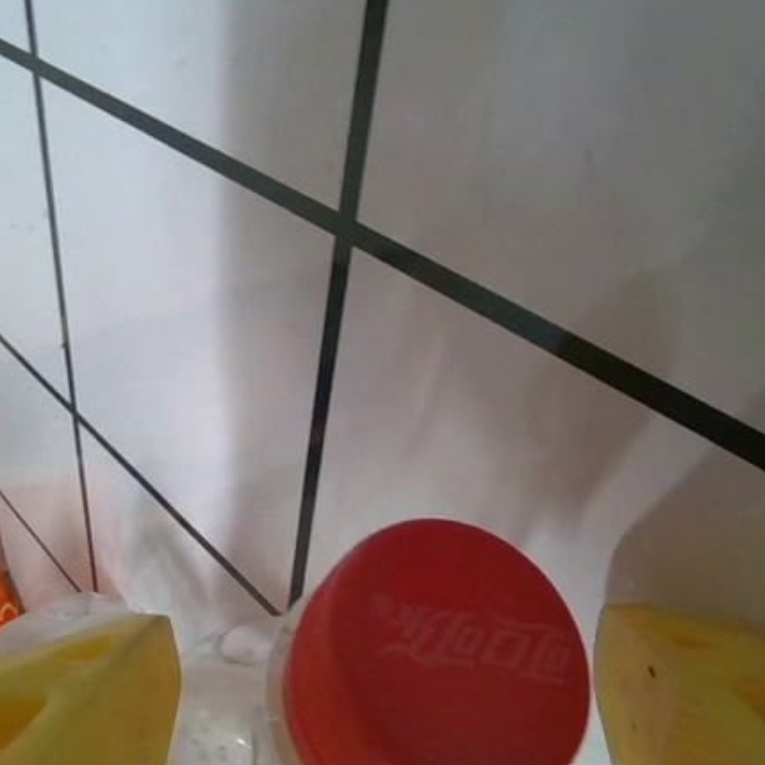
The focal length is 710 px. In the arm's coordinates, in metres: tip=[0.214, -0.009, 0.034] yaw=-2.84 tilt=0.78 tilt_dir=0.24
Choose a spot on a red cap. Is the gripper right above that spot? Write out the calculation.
Red cap: pixel (435, 673)
Where the gripper would land: (493, 560)
Error right in the picture ≈ 0.018 m, after correcting for the viewing angle (in raw pixels, the point is left of the landing spot)
Error up in the picture ≈ 0.017 m, after correcting for the viewing angle (in raw pixels, the point is below the landing spot)
Picture right, in the arm's axes = (cos(yaw), sin(yaw)) = (cos(-2.84), sin(-2.84)) = (-0.955, -0.297)
Picture up, in the arm's axes = (-sin(yaw), cos(yaw)) = (0.297, -0.955)
Move = error right × picture right + error up × picture up = 0.018 × (-0.955, -0.297) + 0.017 × (0.297, -0.955) = (-0.012, -0.022) m
New position = tip + move = (0.214, -0.009) + (-0.012, -0.022) = (0.202, -0.031) m
Distance to move = √((-0.012)² + (-0.022)²) = 0.025 m
Lined up (within 0.02 m)? 0.025 ≥ 0.02, so no
